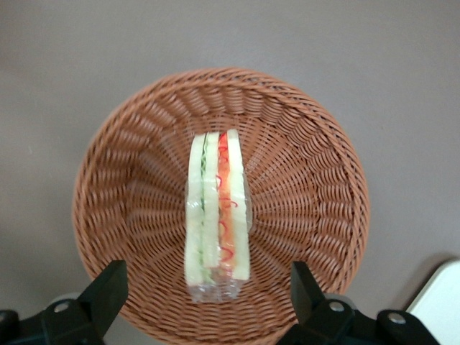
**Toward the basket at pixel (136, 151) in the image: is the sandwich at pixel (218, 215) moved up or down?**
up

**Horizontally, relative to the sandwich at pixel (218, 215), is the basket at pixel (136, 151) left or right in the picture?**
left

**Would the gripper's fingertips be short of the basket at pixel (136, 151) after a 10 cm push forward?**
yes

